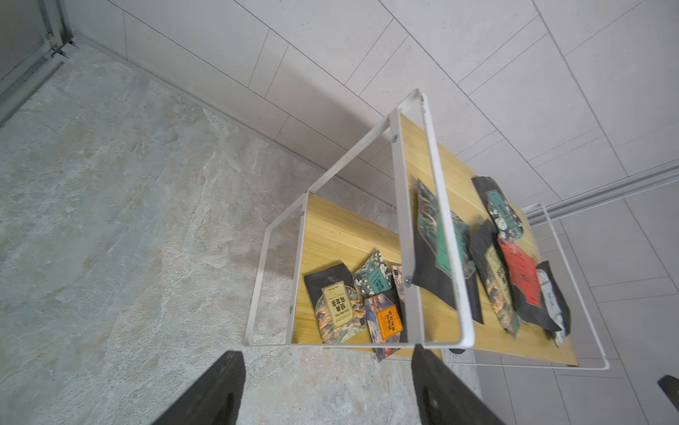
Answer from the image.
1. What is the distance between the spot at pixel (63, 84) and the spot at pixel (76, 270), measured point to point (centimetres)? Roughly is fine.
27cm.
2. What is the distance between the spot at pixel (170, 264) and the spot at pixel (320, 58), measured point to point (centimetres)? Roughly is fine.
42cm.
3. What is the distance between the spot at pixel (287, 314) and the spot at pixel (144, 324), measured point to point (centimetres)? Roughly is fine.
21cm.
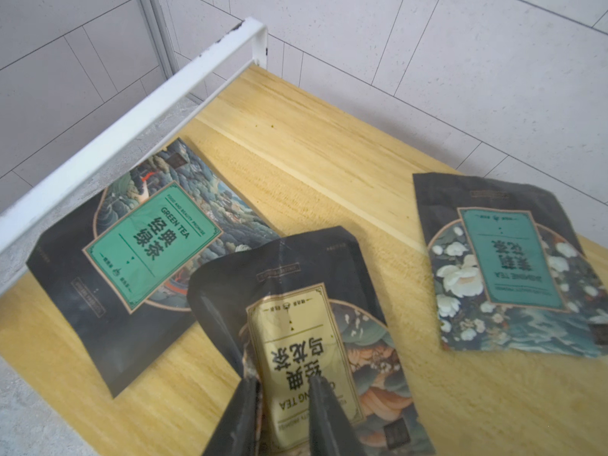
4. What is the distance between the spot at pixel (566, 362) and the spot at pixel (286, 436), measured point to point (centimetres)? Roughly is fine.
13cm.
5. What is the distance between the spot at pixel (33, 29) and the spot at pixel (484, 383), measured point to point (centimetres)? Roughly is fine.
67cm.
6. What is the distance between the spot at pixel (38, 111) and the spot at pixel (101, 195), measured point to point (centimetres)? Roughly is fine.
53cm.
